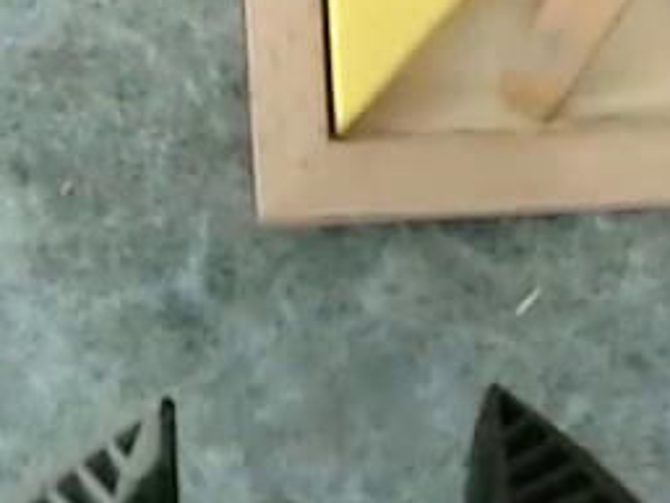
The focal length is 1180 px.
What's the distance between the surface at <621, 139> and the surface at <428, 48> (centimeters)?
Approximately 2.5 centimeters
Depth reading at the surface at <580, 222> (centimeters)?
Approximately 14.9 centimeters
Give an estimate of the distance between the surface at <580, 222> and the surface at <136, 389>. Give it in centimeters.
Approximately 6.0 centimeters
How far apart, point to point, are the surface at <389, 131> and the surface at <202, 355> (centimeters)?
Approximately 3.7 centimeters
